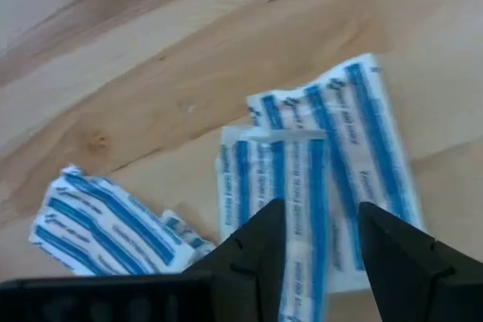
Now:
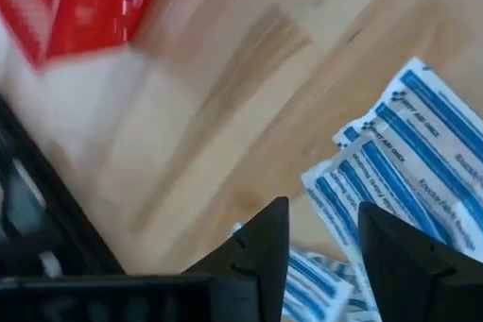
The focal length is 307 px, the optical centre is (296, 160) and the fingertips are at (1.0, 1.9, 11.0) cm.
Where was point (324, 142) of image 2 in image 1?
[208, 101]
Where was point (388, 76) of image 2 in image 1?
[299, 56]
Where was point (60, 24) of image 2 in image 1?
out of view
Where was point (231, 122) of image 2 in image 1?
[104, 36]
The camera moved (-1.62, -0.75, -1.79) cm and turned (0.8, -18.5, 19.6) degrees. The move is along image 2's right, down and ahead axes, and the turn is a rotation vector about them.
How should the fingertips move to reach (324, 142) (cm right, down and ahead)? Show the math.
Match in image 1: (208, 101)
Lens distortion: small
Without the rotation = (208, 101) rotated by (-0.8, 18.5, -19.6) degrees = (295, 123)
Parallax in x = 295 - 324 = -29 px
Pixels from centre = 295 - 296 = -1 px
Depth = (focal length * move right - pixels from centre * move ahead) / parallax = (307 * (-1.62) - (-1) * (-1.79)) / (-29) = (-497.34 - 1.79) / (-29) = -499.13 / (-29) = 17.2 cm
Right of the camera = (x - centre x) * depth / focal length = (324 - 296) * 17.2 / 307 = 1.6 cm
Down from the camera = (y - centre y) * depth / focal length = (142 - 160) * 17.2 / 307 = -1.0 cm
Offset = (right, down, depth) - fingertips = (1.6, -1.0, 17.2) - (1.0, 1.9, 11.0) = (0.6, -2.9, 6.2) cm
If I closed now, would that point be between the fingertips? no
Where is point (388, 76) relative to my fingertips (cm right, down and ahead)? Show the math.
Match in image 1: (299, 56)
Lens distortion: small
Without the rotation = (299, 56) rotated by (-0.8, 18.5, -19.6) degrees = (363, 45)
Parallax in y = 45 - 76 = -31 px
Pixels from centre = 45 - 160 = -115 px
Depth = (focal length * move down - pixels from centre * move ahead) / parallax = (307 * (-0.75) - (-115) * (-1.79)) / (-31) = (-230.25 - 205.85) / (-31) = -436.1 / (-31) = 14.1 cm
Right of the camera = (x - centre x) * depth / focal length = (388 - 296) * 14.1 / 307 = 4.2 cm
Down from the camera = (y - centre y) * depth / focal length = (76 - 160) * 14.1 / 307 = -3.9 cm
Offset = (right, down, depth) - fingertips = (4.2, -3.9, 14.1) - (1.0, 1.9, 11.0) = (3.2, -5.8, 3.1) cm
If I closed now, would that point be between the fingertips? no
